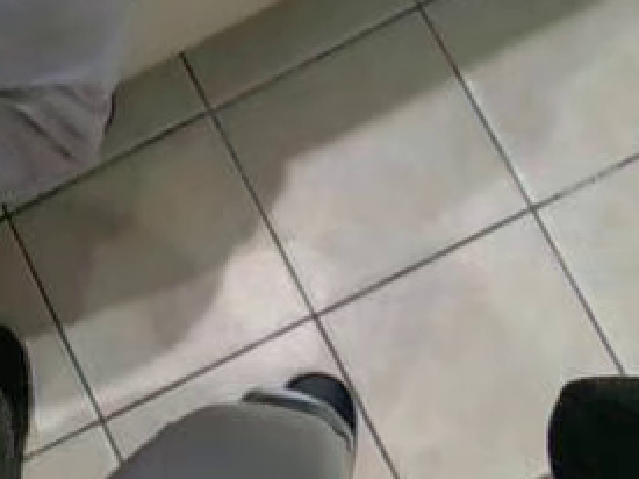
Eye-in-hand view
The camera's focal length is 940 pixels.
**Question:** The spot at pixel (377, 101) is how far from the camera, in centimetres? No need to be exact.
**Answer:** 73 cm or so.

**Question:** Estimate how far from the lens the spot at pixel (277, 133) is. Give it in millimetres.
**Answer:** Its depth is about 729 mm.

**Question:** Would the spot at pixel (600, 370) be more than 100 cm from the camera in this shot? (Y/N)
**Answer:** N

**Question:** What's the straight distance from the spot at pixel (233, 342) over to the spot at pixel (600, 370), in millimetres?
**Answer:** About 269 mm.

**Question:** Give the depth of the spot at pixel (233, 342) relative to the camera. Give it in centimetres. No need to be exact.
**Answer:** 70 cm.

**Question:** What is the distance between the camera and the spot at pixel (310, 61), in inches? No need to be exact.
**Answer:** Looks like 29 in.

